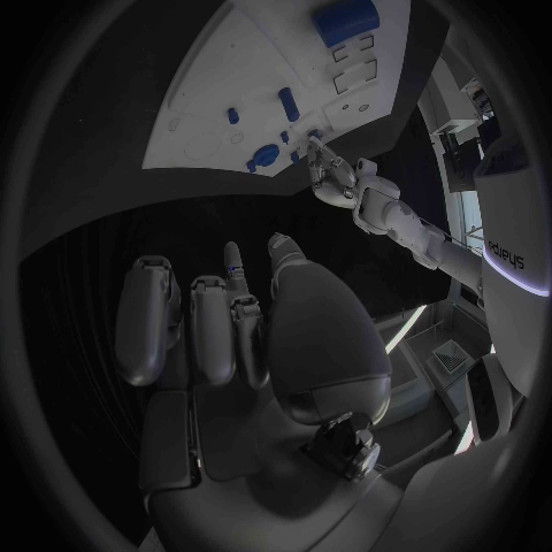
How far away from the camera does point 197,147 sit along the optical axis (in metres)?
0.203

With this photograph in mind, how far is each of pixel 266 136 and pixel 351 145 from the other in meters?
0.342

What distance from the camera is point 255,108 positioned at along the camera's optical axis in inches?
6.44

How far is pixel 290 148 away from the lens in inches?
13.27

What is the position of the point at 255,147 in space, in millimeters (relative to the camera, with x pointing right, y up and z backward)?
(-35, 214, -282)

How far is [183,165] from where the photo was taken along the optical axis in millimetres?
225

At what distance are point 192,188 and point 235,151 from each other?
137 mm

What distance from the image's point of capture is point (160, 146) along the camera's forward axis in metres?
0.156

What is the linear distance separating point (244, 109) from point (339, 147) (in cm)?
39.0

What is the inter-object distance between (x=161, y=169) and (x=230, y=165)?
150 millimetres

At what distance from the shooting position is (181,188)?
0.295 meters

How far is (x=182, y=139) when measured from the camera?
16.9cm

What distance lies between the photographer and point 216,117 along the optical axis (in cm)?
15.2

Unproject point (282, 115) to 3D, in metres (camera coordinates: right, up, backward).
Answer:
(0.017, 0.219, -0.210)

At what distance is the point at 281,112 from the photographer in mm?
186

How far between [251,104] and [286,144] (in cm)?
16.8

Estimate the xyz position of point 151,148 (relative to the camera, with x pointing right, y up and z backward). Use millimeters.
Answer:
(-171, 142, -148)

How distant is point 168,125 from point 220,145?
0.351 feet
